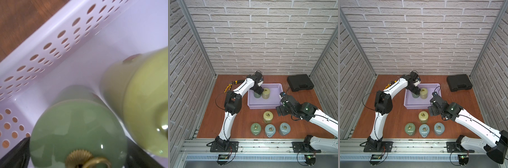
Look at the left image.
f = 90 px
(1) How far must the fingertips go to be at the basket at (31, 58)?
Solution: 3.3 inches
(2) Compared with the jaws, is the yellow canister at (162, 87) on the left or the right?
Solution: Right
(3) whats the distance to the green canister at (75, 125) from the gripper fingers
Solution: 1.5 inches
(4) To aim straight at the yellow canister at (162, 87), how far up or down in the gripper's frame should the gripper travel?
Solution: Up: 2.4 inches
